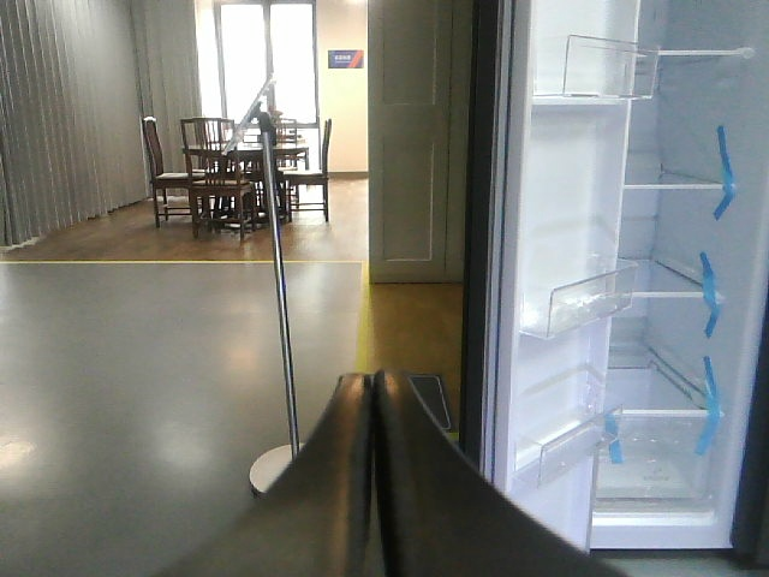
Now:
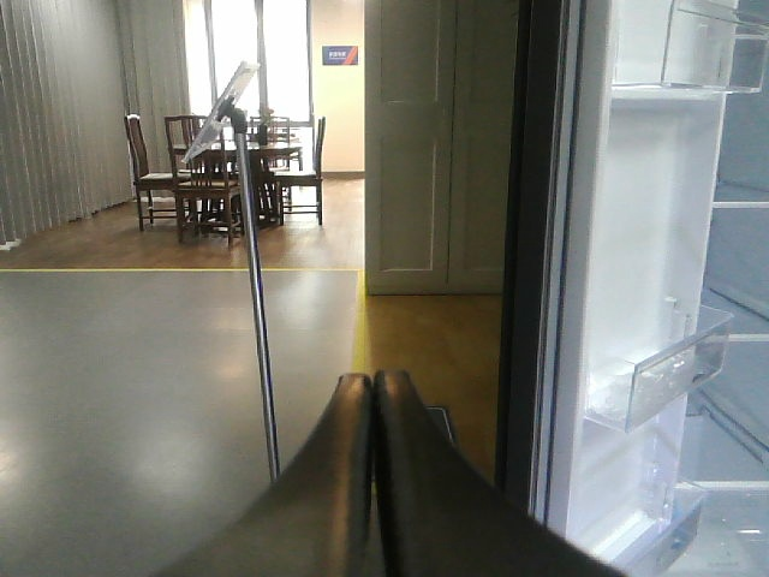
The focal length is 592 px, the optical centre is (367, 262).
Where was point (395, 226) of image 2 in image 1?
[397, 219]
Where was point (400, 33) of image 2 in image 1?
[401, 41]
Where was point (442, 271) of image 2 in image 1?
[440, 261]
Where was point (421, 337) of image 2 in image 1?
[419, 319]
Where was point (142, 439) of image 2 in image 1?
[172, 401]
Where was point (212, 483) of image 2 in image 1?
[234, 435]
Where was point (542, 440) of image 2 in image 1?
[491, 352]
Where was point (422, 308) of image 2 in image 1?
[421, 294]
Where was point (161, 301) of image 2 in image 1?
[180, 289]
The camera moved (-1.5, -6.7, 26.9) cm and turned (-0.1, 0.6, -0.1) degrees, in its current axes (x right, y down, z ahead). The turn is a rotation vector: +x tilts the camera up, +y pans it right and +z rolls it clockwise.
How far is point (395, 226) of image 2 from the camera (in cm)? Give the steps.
Same point in image 1: (397, 219)
Lens distortion: small
With the camera's turn undone = (397, 219) rotated by (0.1, -0.6, 0.1) degrees = (391, 218)
Parallax in y = 218 - 226 = -8 px, too small to triangulate
Depth ≈ 340.0 cm
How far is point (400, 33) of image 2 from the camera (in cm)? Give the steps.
Same point in image 1: (401, 41)
Lens distortion: small
With the camera's turn undone = (401, 41) rotated by (0.1, -0.6, 0.1) degrees = (395, 40)
Parallax in y = 40 - 33 = 7 px, too small to triangulate
Depth ≈ 314.0 cm
